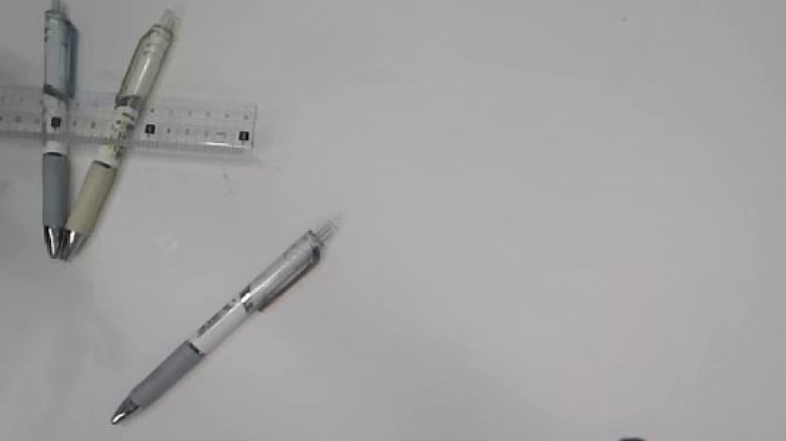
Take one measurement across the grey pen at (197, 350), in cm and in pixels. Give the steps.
Actual size ≈ 15.0 cm
Opposite edges: (115, 424), (333, 228)
Apparent size = sqrt((333 - 115)^2 + (424 - 228)^2) = 293 px
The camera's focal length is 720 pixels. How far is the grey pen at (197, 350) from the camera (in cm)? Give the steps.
Distance from the camera = focal length * actual size / apparent size = 720 * 15.0 / 293 = 36.9 cm
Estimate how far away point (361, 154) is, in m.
0.396
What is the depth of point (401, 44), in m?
0.406
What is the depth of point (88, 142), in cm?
38.7
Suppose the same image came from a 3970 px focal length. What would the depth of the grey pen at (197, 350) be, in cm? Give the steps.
Distance from the camera = focal length * actual size / apparent size = 3970 * 15.0 / 293 = 203.2 cm
